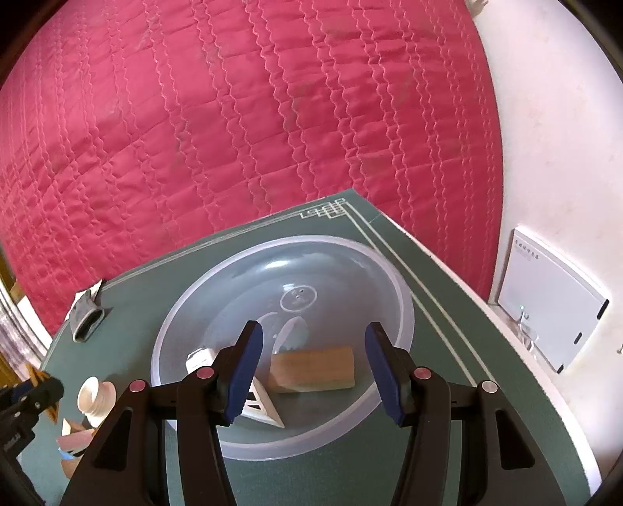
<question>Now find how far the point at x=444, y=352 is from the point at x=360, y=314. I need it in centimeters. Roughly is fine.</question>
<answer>roughly 8 centimetres</answer>
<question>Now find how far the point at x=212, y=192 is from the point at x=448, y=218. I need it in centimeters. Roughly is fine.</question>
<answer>roughly 54 centimetres</answer>
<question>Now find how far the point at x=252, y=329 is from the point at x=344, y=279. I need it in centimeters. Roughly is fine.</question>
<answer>roughly 14 centimetres</answer>
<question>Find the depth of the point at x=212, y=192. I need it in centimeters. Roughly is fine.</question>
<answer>roughly 42 centimetres</answer>
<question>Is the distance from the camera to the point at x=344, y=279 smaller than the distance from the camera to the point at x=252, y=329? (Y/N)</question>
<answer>N</answer>
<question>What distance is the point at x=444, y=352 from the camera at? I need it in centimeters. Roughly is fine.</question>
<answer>roughly 15 centimetres</answer>
